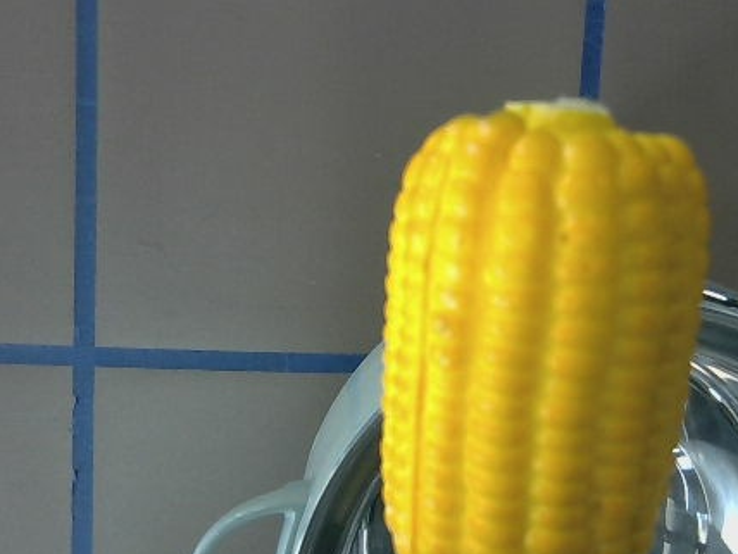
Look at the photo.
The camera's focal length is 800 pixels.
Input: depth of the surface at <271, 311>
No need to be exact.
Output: about 0.40 meters
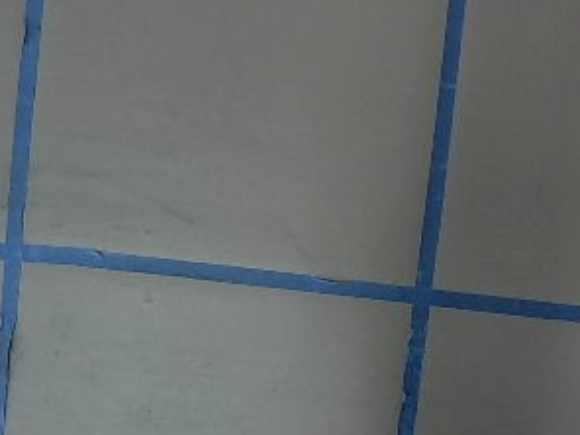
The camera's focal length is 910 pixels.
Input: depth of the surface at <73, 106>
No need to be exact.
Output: about 0.53 meters
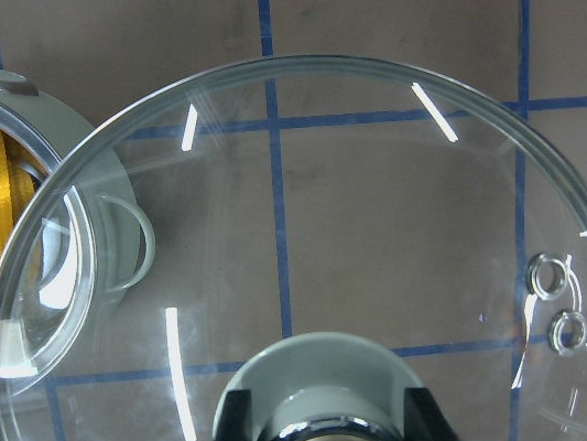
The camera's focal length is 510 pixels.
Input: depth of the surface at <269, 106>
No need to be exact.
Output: about 0.46 meters
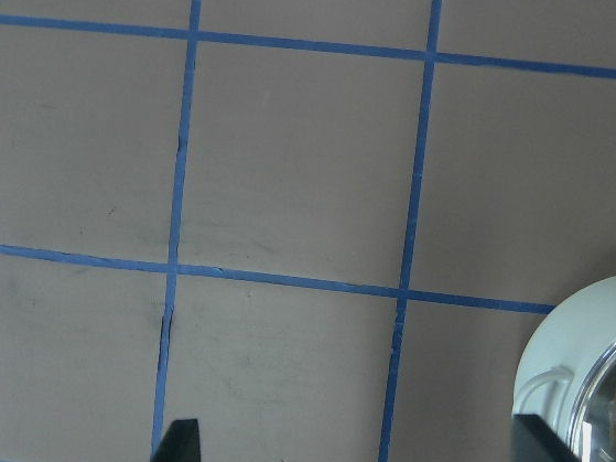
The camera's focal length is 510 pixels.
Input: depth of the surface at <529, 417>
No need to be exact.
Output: about 0.14 meters
